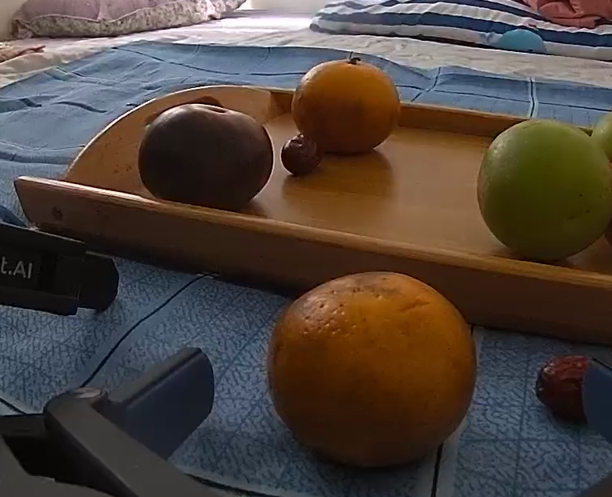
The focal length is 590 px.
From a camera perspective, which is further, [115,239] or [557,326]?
[115,239]

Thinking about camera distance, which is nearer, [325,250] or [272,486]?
[272,486]

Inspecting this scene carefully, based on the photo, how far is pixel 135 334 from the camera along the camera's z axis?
7.85 inches

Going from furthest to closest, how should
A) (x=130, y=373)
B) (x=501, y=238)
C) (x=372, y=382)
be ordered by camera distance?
(x=501, y=238), (x=130, y=373), (x=372, y=382)

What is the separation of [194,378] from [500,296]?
12.1cm

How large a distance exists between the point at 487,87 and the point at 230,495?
0.57 metres

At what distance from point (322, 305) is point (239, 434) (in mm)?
46

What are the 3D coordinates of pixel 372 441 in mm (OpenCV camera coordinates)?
(14, 45, 133)

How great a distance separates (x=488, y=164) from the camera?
233 millimetres

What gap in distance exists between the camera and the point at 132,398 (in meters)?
0.10

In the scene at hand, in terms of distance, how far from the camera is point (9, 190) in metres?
0.31

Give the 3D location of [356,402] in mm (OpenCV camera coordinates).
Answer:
(11, 35, 131)

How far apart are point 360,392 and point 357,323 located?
16 millimetres

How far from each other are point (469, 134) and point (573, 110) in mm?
184

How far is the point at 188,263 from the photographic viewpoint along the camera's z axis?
246 millimetres

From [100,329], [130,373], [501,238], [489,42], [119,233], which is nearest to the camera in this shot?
[130,373]

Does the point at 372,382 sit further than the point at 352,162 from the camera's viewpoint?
No

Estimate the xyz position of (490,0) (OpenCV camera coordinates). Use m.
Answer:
(0.366, -0.507, 1.103)

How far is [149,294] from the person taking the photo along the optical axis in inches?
8.78

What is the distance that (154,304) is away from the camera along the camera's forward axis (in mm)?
217

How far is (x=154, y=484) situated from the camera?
6.8 cm

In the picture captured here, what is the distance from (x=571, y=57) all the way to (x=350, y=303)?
1052 mm

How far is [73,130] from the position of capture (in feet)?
1.44
